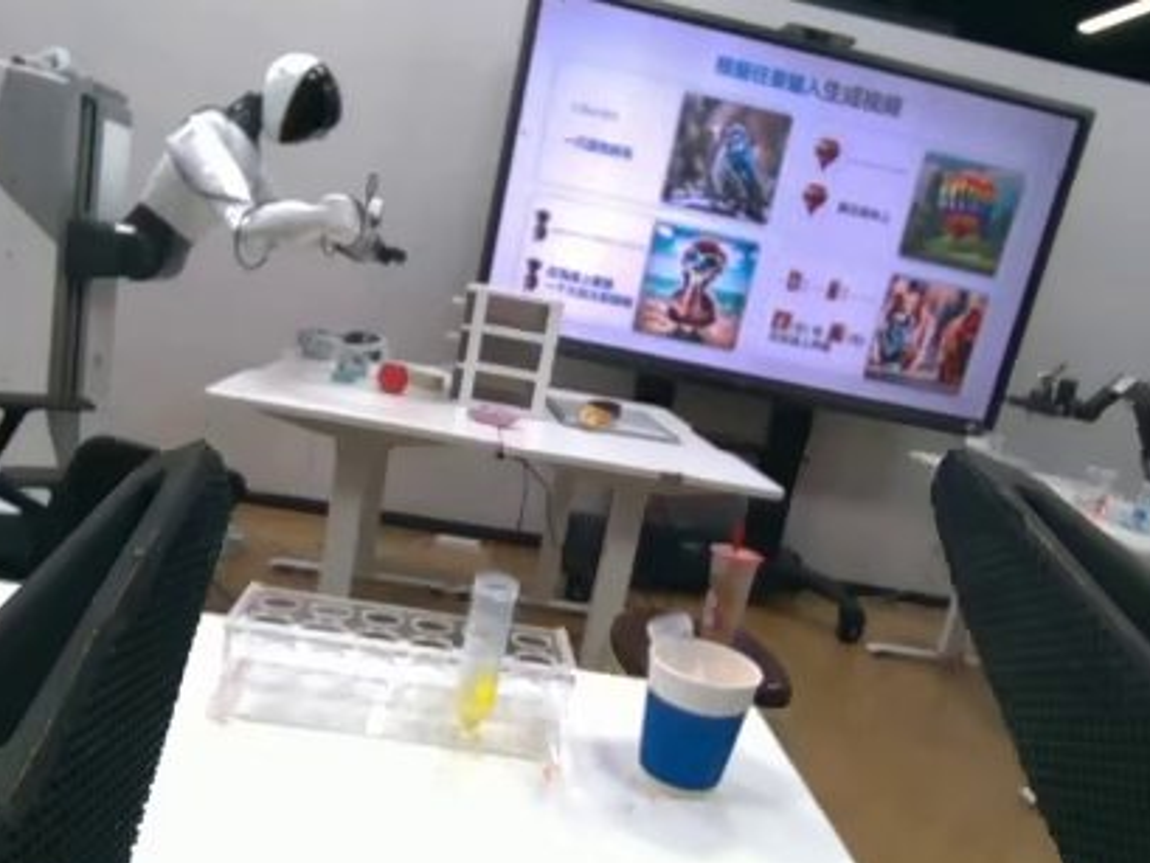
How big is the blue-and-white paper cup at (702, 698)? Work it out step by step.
Real span ≈ 10.4 cm
Endpoints: (693, 788), (708, 642)
Span in pixels = √((708 − 693)² + (788 − 642)²) = 147 px
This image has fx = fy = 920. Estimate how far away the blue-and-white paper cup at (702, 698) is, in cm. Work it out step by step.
Depth = focal length × real span / span in pixels = 920 × 10.4 / 147 = 65.1 cm
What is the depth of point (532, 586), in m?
3.22
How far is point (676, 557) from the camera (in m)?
3.40
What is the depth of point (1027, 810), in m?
2.23
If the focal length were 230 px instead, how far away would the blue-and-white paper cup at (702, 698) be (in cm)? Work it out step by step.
Depth = focal length × real span / span in pixels = 230 × 10.4 / 147 = 16.3 cm
